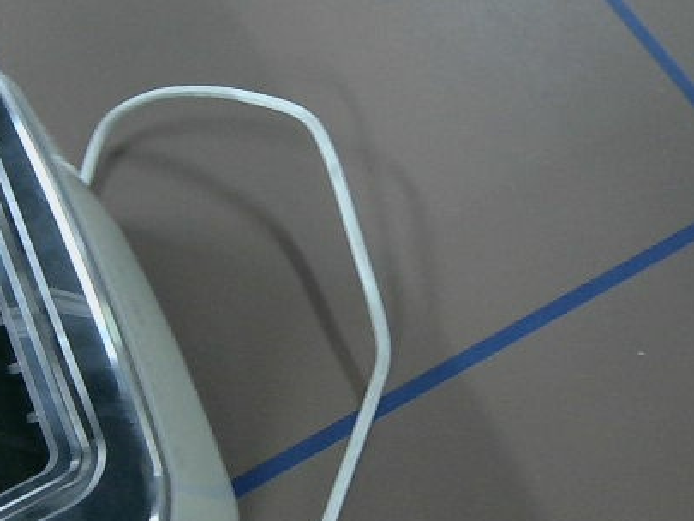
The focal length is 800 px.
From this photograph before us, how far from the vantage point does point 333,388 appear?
0.423 m

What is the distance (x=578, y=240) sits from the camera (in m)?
0.459

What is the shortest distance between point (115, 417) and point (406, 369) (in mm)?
199

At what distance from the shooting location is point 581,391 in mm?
433

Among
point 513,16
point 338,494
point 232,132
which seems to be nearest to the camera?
point 338,494

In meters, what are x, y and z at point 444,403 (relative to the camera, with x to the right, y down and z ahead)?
(0.052, 0.076, 0.425)

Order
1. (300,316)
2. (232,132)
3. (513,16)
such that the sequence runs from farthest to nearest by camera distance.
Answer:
(513,16), (232,132), (300,316)

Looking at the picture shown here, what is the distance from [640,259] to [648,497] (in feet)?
0.428

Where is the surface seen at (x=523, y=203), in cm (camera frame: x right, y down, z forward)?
(10.3, -3.4, 46.4)

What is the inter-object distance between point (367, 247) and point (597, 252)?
13.3 cm

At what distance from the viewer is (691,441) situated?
430 millimetres

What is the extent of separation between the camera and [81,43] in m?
0.474

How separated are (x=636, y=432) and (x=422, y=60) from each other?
0.248 metres

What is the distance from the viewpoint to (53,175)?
0.294 meters

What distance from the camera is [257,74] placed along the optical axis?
47.6cm

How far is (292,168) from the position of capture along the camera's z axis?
1.505 ft

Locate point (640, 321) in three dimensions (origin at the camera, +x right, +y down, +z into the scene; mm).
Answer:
(164, 34, 447)

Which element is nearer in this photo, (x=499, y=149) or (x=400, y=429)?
(x=400, y=429)

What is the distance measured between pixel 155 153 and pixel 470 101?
0.627 ft

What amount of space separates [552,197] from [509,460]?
0.153 m

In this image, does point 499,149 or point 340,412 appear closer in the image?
point 340,412

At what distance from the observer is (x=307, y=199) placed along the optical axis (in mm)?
454
